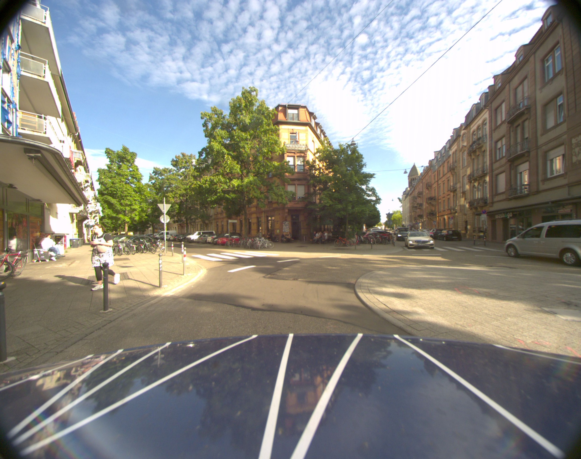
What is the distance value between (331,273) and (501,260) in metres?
8.86

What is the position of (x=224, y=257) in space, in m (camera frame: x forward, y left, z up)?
(13.57, 4.46, -1.70)

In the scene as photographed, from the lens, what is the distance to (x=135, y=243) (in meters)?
15.2

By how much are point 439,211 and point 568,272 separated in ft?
138

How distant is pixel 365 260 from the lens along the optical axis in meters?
10.9

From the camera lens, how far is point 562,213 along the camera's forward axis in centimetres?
1367

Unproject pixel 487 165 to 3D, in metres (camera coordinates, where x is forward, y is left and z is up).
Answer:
(23.35, -22.44, 7.58)

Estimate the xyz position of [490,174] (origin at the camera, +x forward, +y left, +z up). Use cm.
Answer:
(2262, -2205, 632)

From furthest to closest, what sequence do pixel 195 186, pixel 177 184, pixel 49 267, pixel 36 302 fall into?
pixel 177 184 > pixel 195 186 > pixel 49 267 > pixel 36 302

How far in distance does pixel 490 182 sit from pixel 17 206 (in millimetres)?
37194

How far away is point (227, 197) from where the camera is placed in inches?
886

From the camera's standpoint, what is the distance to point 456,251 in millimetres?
14083

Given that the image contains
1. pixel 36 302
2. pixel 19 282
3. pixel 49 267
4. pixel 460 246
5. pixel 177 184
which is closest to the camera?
pixel 36 302

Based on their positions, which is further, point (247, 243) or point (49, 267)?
point (247, 243)

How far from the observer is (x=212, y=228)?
4469cm

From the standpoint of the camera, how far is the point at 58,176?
6741mm

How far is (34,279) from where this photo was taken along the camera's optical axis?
7315 millimetres

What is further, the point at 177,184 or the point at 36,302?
the point at 177,184

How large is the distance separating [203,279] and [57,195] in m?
9.16

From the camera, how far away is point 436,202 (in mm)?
43728

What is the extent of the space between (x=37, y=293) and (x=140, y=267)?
4.23 metres

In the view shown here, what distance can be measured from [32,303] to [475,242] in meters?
30.9

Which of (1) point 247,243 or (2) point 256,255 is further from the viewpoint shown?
(1) point 247,243
